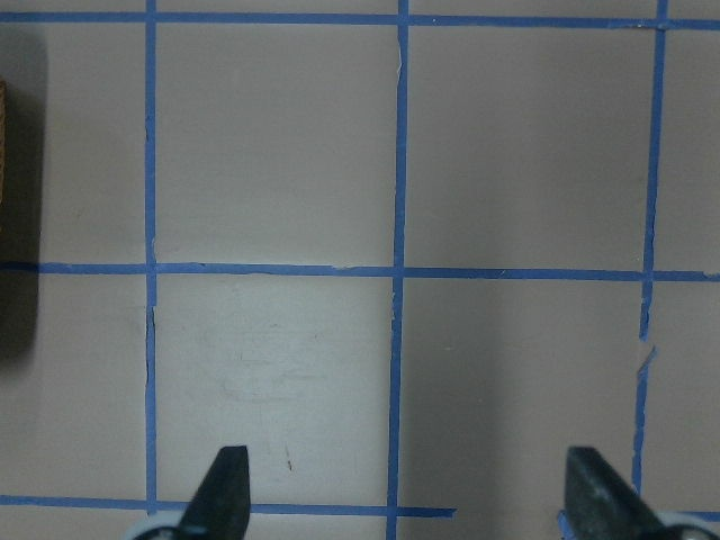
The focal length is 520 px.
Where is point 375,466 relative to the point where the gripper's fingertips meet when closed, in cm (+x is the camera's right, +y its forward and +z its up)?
(0.0, 35.8, -13.5)

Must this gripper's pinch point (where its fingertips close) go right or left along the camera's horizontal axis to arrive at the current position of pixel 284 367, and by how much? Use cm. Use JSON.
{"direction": "left", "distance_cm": 9.0}

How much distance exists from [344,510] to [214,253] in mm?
286

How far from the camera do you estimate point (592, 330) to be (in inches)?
20.02

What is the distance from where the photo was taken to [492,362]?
511mm

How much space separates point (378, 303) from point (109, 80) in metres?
0.336

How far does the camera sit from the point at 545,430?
51.4 centimetres

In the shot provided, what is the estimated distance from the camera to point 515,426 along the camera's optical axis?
0.515 m

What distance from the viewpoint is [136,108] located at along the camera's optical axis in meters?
0.502

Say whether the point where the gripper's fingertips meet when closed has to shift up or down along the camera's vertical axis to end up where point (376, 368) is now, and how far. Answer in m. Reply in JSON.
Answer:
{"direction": "down", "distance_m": 0.037}

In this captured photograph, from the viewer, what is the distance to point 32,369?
51.7cm

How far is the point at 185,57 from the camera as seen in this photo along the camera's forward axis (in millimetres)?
499

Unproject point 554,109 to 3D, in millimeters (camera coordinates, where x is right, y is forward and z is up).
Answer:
(182, 497, 155)

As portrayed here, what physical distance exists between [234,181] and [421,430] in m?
0.304

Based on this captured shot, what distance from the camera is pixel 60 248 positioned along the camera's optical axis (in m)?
0.510

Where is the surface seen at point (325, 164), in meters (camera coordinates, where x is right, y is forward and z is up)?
(-0.036, 0.503, 0.104)

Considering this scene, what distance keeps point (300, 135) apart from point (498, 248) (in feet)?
0.721

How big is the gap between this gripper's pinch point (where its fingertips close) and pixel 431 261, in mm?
357

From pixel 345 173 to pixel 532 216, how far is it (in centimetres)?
18.5

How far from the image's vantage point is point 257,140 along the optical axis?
0.502m

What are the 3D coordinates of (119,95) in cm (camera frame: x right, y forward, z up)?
(-23.4, 50.1, 17.0)

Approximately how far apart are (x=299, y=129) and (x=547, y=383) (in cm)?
34.4
